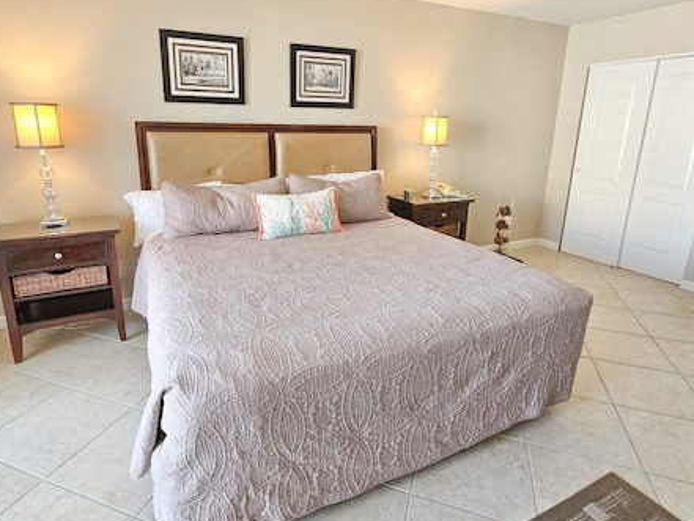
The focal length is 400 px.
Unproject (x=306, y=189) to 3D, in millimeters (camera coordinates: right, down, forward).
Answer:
(-293, -506, 2710)

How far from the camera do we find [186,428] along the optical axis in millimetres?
1167

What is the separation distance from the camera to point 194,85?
8.72 ft

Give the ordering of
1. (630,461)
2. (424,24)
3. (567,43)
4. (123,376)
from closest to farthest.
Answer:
(630,461) < (123,376) < (424,24) < (567,43)

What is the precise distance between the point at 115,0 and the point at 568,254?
15.7 ft

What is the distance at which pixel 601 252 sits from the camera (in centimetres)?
427

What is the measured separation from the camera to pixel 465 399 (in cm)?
166

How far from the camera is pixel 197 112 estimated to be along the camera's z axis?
108 inches

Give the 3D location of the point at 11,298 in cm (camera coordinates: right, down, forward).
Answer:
(-185, 20, 215)

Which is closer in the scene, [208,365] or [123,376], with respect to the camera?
[208,365]

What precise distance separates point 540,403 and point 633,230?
2.93m

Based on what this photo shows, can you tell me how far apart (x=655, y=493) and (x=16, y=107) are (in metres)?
3.50

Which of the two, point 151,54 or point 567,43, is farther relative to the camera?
point 567,43

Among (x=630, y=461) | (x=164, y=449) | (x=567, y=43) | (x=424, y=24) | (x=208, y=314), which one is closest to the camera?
(x=164, y=449)

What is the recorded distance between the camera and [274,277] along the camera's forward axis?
73.3 inches

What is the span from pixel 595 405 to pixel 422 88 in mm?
2740

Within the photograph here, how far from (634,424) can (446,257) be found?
3.79 feet

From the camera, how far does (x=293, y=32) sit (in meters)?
2.86

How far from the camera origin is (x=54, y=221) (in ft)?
7.62

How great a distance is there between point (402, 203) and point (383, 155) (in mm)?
494

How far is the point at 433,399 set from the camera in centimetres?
158

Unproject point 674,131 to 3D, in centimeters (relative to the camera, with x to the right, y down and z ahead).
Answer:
(284, -115, 350)
